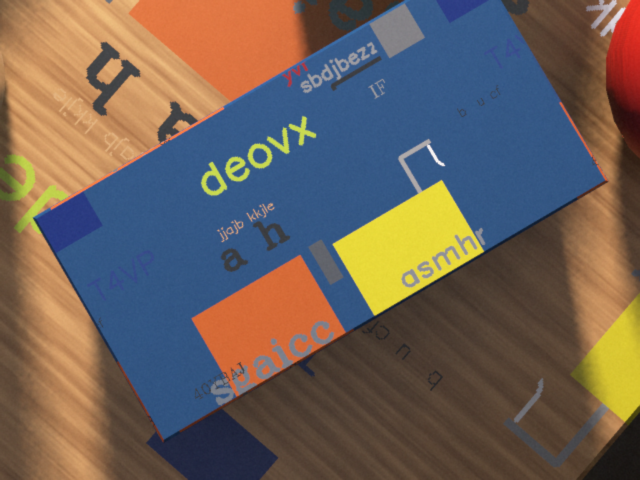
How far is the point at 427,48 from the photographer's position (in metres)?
0.321

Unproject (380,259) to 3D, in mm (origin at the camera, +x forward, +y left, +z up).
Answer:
(319, -16, -5)

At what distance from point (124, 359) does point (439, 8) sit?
12.2cm

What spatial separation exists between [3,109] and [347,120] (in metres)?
0.132

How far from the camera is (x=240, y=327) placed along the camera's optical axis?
0.319 meters

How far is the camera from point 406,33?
32.1cm

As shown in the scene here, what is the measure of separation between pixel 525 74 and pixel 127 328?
0.122 meters

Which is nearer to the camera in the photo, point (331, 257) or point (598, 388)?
point (331, 257)

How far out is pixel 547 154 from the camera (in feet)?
1.050

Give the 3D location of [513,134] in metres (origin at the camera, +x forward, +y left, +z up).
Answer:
(0.320, -0.050, 0.027)

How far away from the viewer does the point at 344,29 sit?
39.7cm

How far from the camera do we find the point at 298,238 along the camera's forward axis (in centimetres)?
32.0

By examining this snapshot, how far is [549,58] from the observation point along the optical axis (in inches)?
15.60

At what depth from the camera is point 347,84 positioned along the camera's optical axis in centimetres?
32.1

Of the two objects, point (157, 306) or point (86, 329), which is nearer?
point (157, 306)

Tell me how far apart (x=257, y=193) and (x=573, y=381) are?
0.133 m
